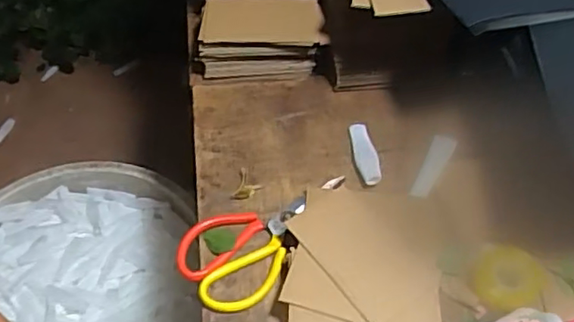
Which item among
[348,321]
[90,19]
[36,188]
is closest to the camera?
[348,321]

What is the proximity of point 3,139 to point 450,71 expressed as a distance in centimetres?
153.5

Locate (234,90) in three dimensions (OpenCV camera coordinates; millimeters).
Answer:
(-68, -91, 764)

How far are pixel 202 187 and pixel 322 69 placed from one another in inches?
8.82

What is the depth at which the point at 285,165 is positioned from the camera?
68.9 centimetres

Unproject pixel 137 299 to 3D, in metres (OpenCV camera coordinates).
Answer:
(-0.274, 0.254, 1.086)

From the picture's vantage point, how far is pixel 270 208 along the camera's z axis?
0.661 m

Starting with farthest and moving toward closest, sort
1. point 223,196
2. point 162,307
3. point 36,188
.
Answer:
point 36,188 > point 162,307 > point 223,196

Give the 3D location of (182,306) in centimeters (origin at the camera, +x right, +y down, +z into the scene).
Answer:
(-18.6, 26.0, 106.0)

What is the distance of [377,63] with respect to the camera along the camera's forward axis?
72.6 cm

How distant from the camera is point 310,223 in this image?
60.7 cm

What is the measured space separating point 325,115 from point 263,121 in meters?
0.077

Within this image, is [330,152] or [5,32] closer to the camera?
[330,152]

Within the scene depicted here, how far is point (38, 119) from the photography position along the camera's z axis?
1.844m

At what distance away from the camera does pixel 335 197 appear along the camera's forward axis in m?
0.650

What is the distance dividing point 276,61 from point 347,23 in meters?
0.125

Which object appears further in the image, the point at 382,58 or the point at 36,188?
the point at 36,188

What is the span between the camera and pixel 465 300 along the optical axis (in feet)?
1.955

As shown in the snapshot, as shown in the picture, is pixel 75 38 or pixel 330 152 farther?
pixel 75 38

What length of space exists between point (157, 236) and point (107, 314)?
0.567 ft

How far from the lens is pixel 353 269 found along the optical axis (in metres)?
0.579

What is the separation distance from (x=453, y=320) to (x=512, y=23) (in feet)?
0.956

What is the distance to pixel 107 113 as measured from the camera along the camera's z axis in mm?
1815
